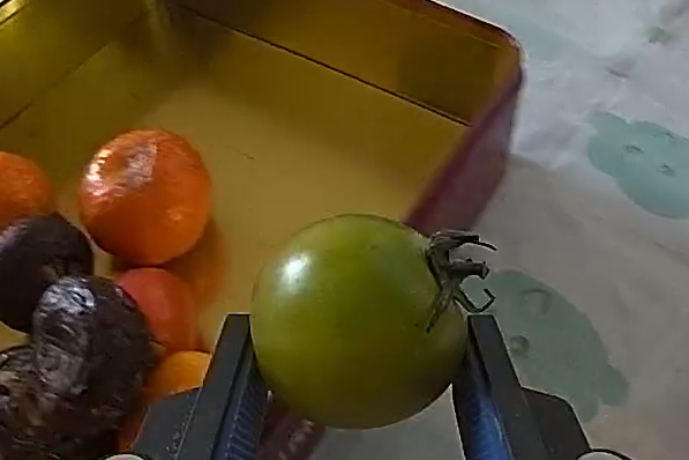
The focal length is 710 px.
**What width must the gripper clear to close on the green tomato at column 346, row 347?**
approximately 31 millimeters

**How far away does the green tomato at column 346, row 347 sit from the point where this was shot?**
approximately 99 millimeters

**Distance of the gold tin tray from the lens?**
approximately 271 millimeters

